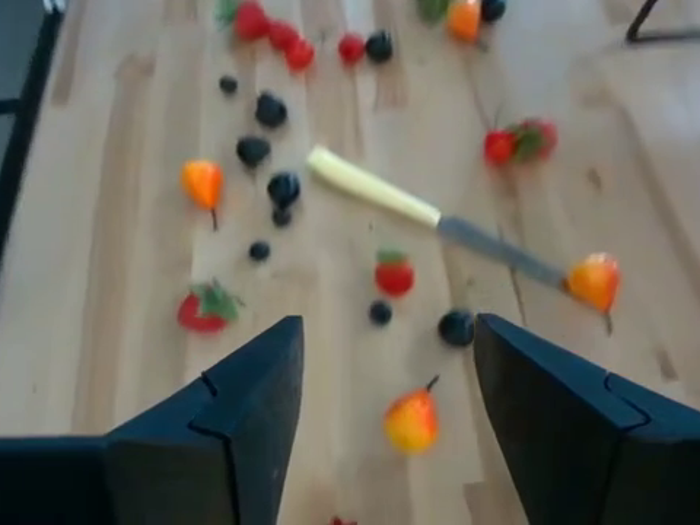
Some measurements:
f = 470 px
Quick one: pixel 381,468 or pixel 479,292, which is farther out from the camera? pixel 479,292
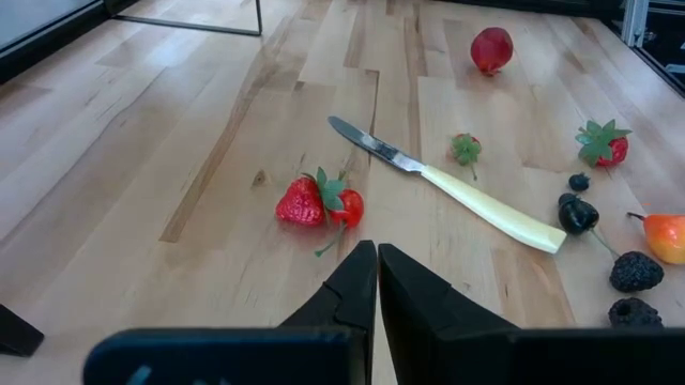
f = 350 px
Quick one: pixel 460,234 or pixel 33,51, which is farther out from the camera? pixel 33,51
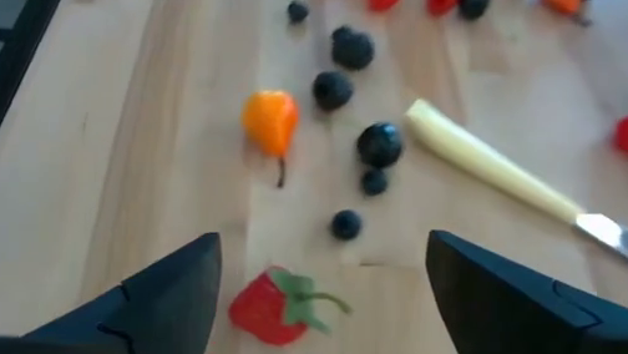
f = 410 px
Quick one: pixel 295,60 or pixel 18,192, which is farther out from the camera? pixel 295,60
